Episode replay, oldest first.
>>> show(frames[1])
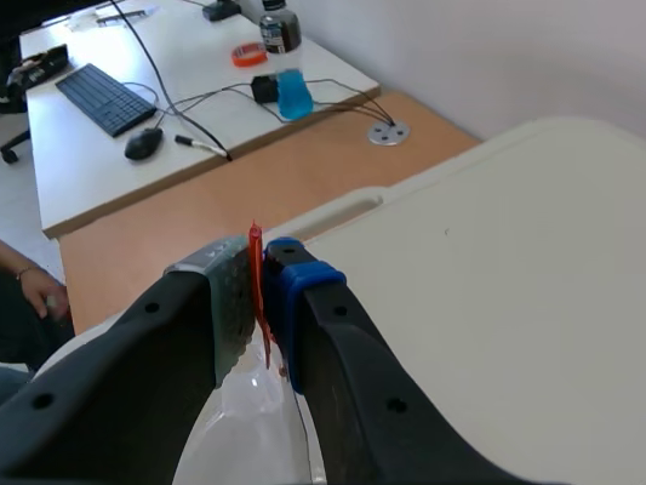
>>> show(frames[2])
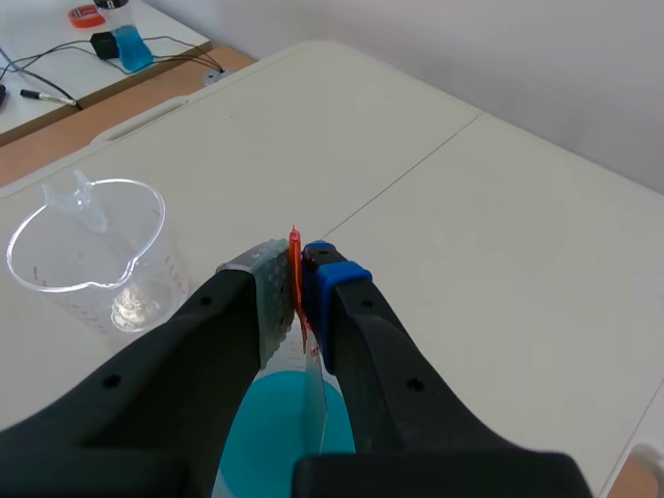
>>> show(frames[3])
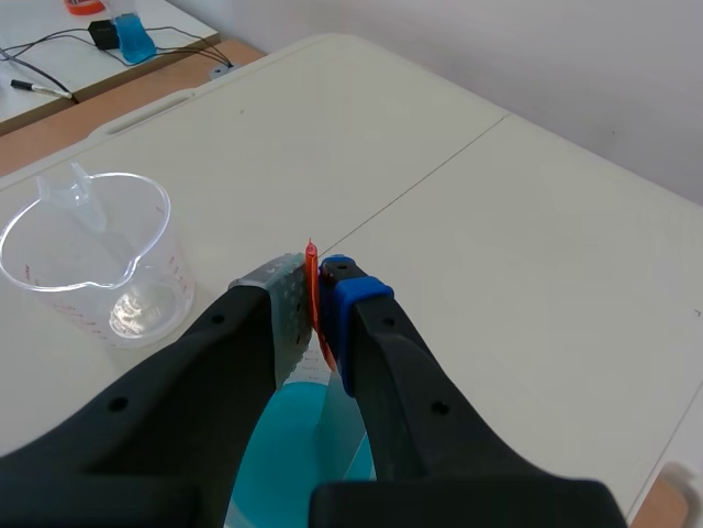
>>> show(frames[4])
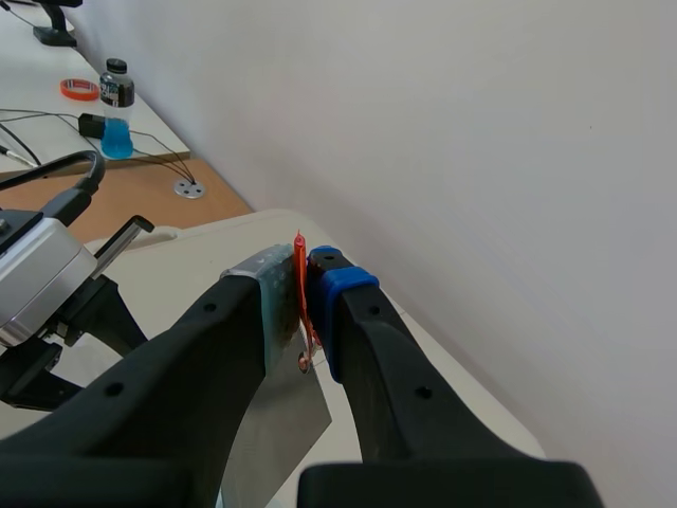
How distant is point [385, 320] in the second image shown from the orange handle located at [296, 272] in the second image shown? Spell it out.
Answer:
four centimetres
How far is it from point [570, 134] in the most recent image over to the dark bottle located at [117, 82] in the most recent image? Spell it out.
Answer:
eighty-eight centimetres
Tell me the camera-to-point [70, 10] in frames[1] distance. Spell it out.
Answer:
one hundred eight centimetres
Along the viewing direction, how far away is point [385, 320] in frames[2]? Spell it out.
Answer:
nine centimetres
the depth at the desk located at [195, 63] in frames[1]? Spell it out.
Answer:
one hundred eighteen centimetres
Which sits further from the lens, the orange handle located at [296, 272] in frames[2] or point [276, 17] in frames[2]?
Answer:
point [276, 17] in frames[2]
